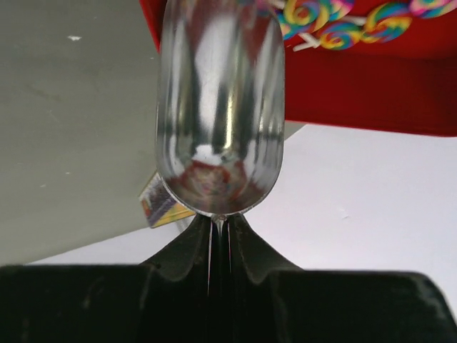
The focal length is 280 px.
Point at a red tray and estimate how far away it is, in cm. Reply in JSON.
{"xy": [395, 86], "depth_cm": 18.2}
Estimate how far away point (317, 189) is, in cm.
50.7
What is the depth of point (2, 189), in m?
0.26
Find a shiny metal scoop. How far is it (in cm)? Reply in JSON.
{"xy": [219, 143], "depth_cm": 10.8}
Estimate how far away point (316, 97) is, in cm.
17.6
